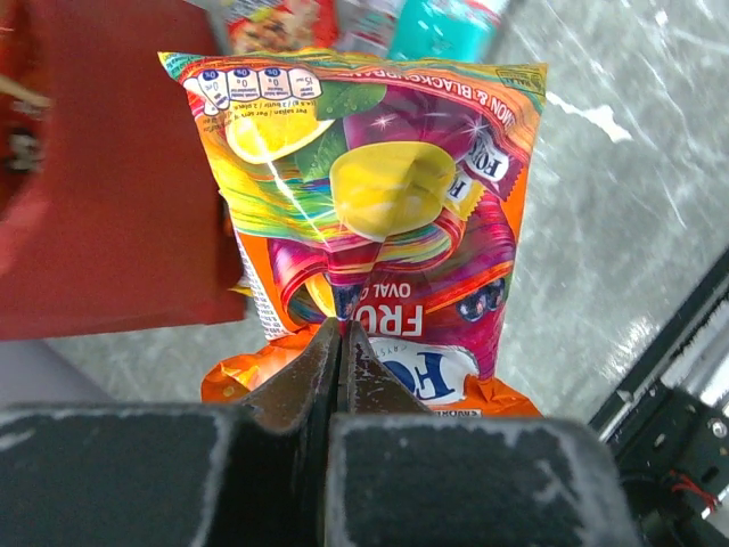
camera depth of the multicolour packet at (377,193) ... 0.13 metres
estimated depth of pixel (78,146) ... 0.22 metres
